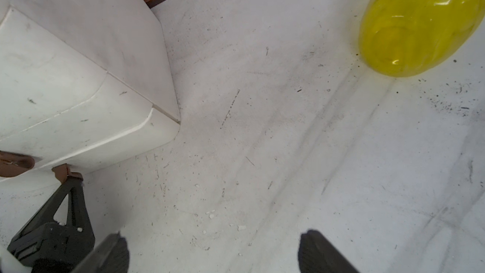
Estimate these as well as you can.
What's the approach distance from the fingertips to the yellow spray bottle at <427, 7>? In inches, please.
6.0
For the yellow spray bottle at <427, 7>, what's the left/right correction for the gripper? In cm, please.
17.7 right
